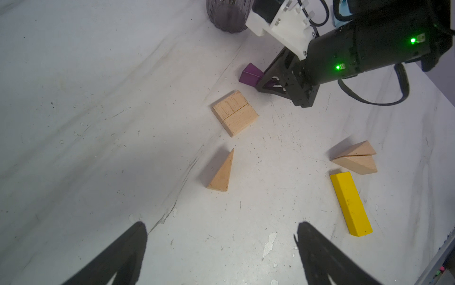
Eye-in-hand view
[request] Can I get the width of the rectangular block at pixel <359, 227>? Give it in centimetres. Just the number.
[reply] 3.4
